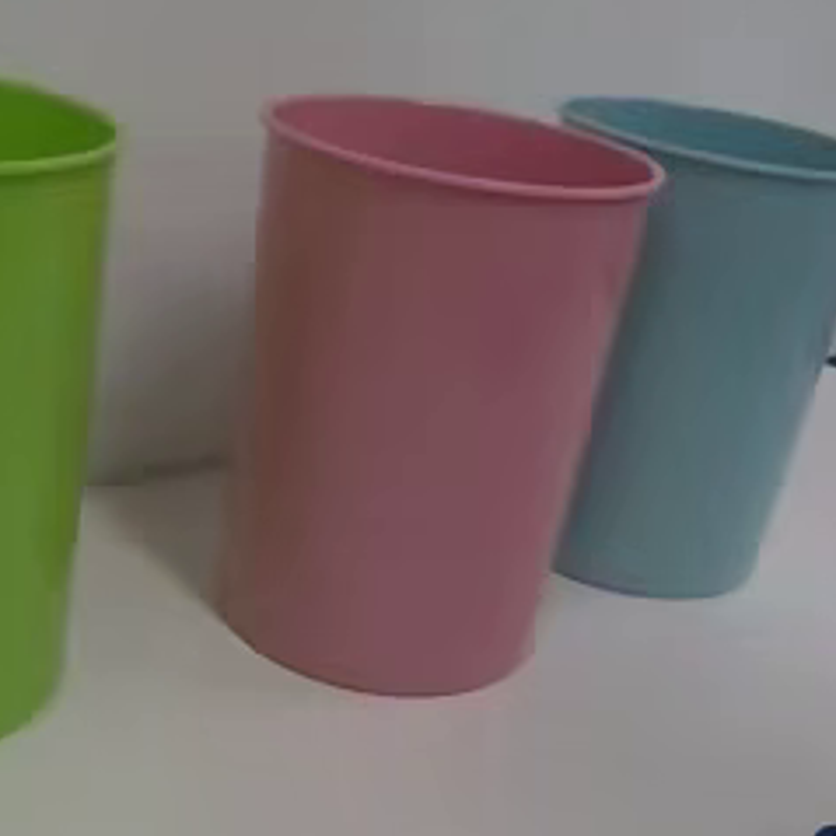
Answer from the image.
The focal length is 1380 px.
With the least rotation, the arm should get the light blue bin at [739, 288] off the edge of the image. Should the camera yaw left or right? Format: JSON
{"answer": "left"}
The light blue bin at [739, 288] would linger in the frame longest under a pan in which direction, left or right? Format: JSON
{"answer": "right"}
